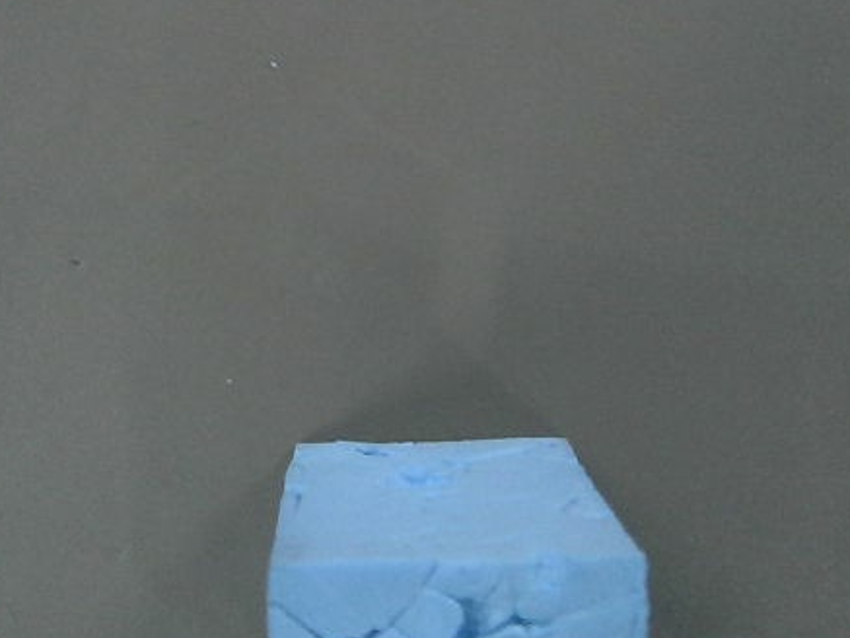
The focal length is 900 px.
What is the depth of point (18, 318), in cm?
20.3
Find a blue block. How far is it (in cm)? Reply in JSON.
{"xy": [419, 551], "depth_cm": 14.6}
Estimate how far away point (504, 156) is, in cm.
20.1
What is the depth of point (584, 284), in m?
0.20
